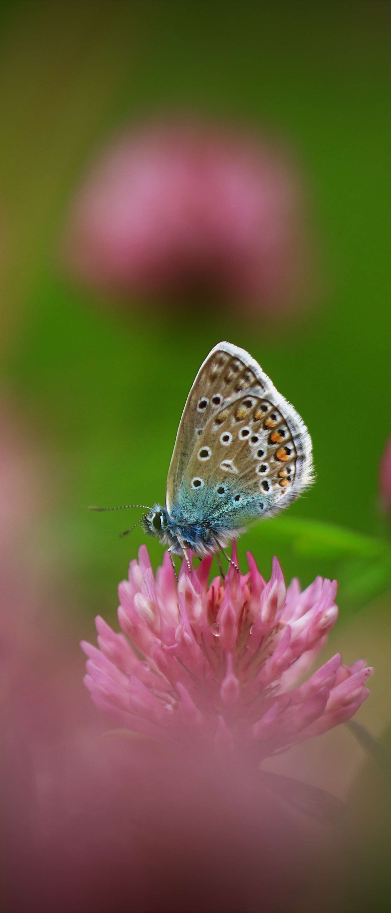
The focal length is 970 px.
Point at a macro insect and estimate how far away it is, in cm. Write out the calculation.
Location: (229, 457)
Edge pixels: (187, 563), (262, 371)
Apparent size = sqrt((262 - 187)^2 + (563 - 371)^2) = 206 px
Physical size: about 1.6 cm
Depth = focal length * physical size / apparent size = 970 * 1.6 / 206 = 7.5 cm
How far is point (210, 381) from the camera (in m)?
0.078
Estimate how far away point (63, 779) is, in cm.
4.5
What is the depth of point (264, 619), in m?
0.063
